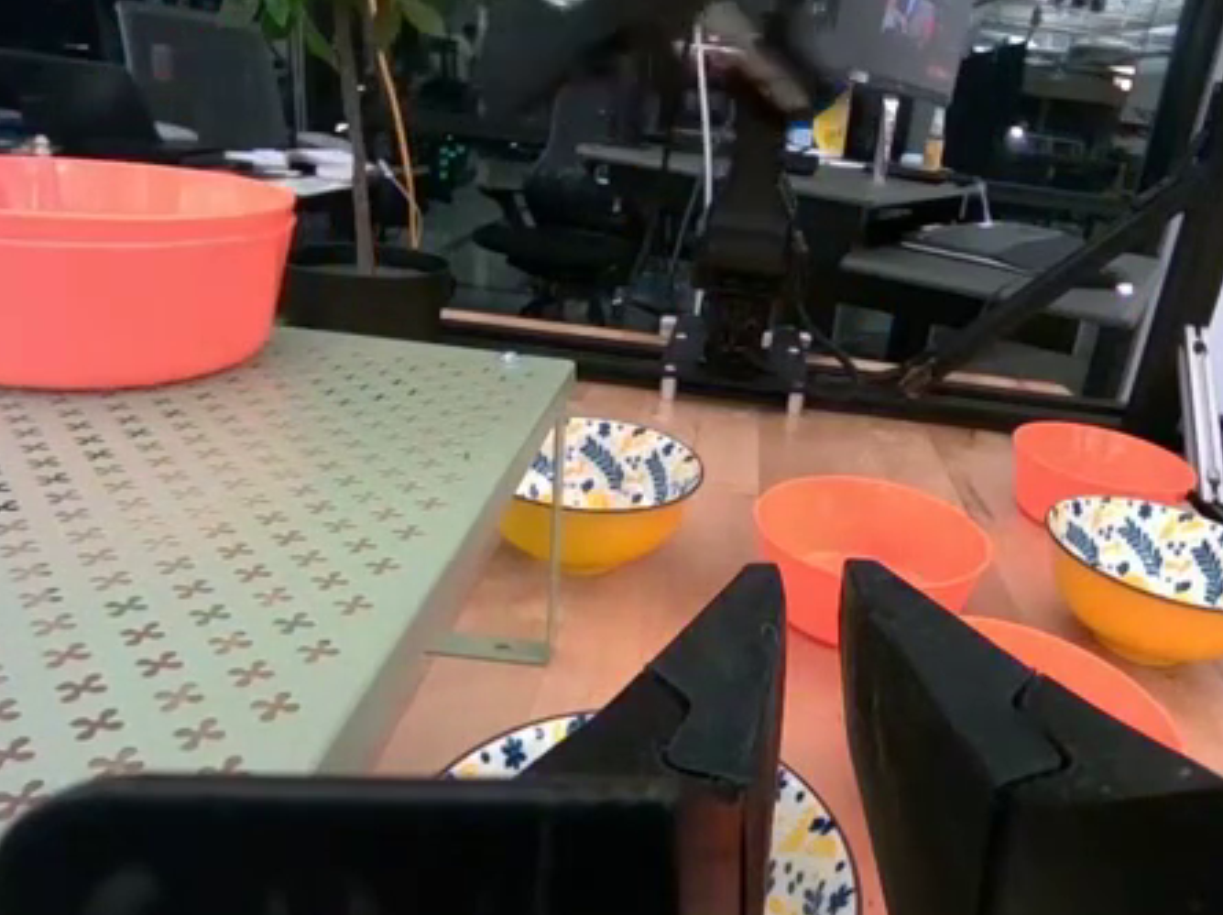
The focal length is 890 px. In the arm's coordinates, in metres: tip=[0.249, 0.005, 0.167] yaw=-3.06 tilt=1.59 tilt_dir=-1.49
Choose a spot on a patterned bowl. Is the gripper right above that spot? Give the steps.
Patterned bowl: at (814, 883)
Going straight down, the gripper lands at: (760, 894)
Offset right in the picture ≈ 0.028 m
Offset up in the picture ≈ 0.087 m
Picture right, in the arm's axes = (cos(yaw), sin(yaw)) = (cos(-3.06), sin(-3.06)) = (-0.997, -0.082)
Picture up, in the arm's axes = (-sin(yaw), cos(yaw)) = (0.082, -0.997)
Move = offset right * picture right + offset up * picture up = 0.028 * (-0.997, -0.082) + 0.087 * (0.082, -0.997) = (-0.021, -0.089) m
Goal = tip + move = (0.249, 0.005) + (-0.021, -0.089) = (0.228, -0.084) m
Length of the move = sqrt((-0.021)^2 + (-0.089)^2) = 0.091 m
Lined up (within 0.02 m)? 0.091 >= 0.02, so no
